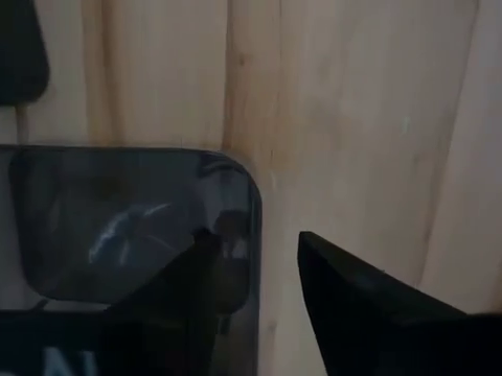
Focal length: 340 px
> am i left of the point at pixel (x=108, y=224)
Answer in JSON.
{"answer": false}
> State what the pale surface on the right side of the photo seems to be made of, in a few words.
Wood, with visible grain
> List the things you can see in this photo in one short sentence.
A dark, glossy tray-like object with rounded corners, another dark object at the top left, and black gripper fingers are seen over a wooden surface.
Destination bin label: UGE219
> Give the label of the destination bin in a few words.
UGE219
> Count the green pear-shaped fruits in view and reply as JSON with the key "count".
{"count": 0}
